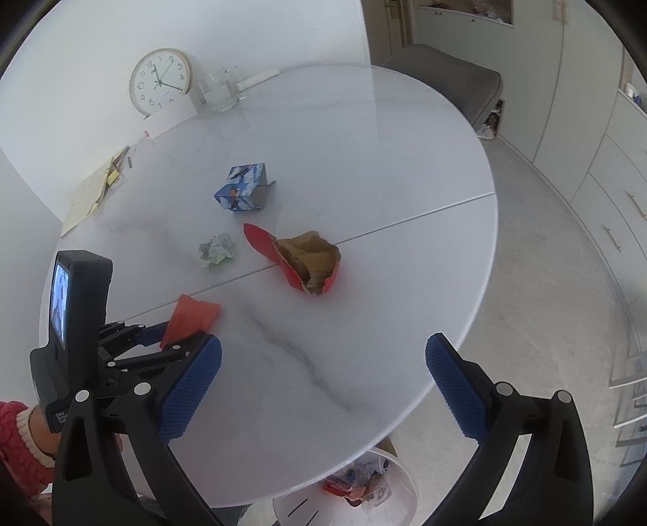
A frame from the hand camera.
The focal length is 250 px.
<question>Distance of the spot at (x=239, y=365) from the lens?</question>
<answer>21.0 cm</answer>
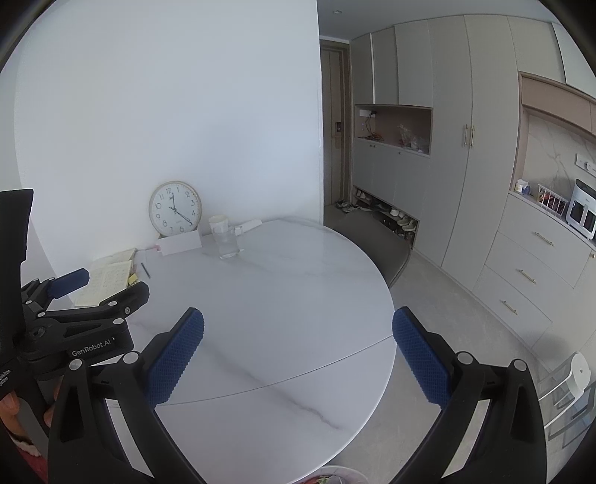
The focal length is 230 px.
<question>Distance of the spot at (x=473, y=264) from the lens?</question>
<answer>146.3 cm</answer>
